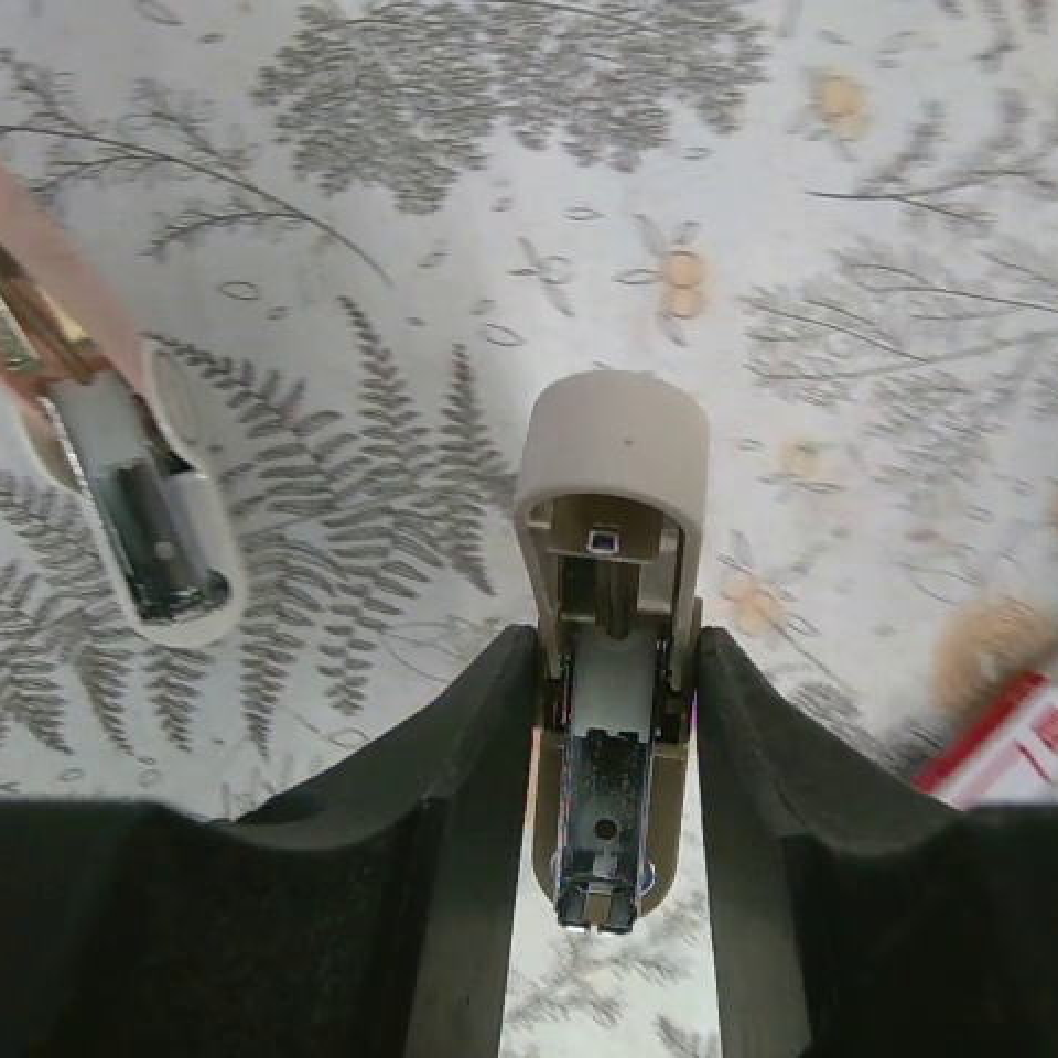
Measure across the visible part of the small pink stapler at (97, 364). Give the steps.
Real size ≈ 2.8 cm
Endpoints: (20, 417), (140, 336)
Apparent size = √((140 − 20)² + (417 − 336)²) = 145 px
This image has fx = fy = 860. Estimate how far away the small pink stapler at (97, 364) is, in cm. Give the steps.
Distance from the camera = focal length × real size / apparent size = 860 × 2.8 / 145 = 16.6 cm
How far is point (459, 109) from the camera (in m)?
0.198
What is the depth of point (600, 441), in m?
0.092
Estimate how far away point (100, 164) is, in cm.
18.3
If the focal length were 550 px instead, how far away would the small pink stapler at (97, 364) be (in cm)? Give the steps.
Distance from the camera = focal length × real size / apparent size = 550 × 2.8 / 145 = 10.6 cm
